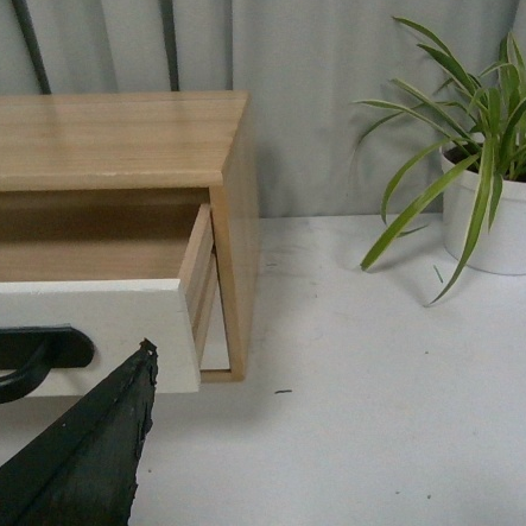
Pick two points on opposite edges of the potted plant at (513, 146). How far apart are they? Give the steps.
Actual size ≈ 27.2 cm
Endpoints: (512, 272), (515, 41)
Size in pixels = √((515 - 512)² + (272 - 41)²) = 231 px
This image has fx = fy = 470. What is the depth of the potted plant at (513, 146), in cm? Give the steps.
Distance = focal length × actual size / size in pixels = 470 × 27.2 / 231 = 55.3 cm
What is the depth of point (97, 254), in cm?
38.9
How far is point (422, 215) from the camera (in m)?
0.690
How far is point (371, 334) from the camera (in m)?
0.486
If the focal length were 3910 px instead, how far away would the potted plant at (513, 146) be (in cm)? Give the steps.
Distance = focal length × actual size / size in pixels = 3910 × 27.2 / 231 = 460.4 cm
